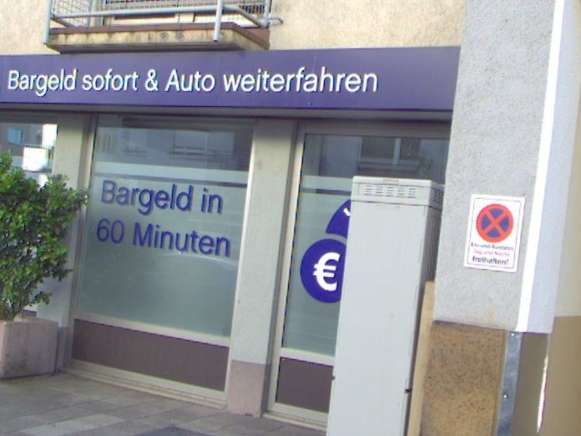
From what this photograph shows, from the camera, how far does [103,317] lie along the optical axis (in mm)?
7750

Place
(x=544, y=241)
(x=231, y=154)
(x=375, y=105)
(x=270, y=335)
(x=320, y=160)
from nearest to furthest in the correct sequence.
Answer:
(x=544, y=241)
(x=375, y=105)
(x=270, y=335)
(x=320, y=160)
(x=231, y=154)

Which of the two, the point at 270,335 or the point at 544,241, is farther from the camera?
the point at 270,335

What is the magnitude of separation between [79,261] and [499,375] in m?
4.69

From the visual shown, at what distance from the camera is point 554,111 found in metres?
4.59

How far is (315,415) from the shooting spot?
6.67 m

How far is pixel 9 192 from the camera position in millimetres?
7103

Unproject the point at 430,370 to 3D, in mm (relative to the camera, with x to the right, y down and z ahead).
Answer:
(805, 851, 4726)

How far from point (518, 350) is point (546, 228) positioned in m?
0.67

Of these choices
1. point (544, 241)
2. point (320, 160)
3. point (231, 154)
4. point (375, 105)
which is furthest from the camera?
point (231, 154)

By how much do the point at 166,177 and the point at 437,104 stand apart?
9.29ft

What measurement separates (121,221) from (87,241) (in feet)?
1.37

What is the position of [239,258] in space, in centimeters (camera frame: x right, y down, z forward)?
(-43, 34, 701)

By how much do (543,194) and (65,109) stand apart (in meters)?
4.84

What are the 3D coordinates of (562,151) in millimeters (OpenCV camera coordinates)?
(1509, -347, 4651)

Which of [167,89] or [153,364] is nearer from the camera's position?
[167,89]

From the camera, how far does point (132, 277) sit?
27.0 ft

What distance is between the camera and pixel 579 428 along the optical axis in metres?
6.71

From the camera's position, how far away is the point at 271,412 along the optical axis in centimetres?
684

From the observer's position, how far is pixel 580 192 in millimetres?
5511

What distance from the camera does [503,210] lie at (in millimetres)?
4648

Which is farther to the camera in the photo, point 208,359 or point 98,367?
point 98,367

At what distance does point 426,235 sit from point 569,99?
107 cm
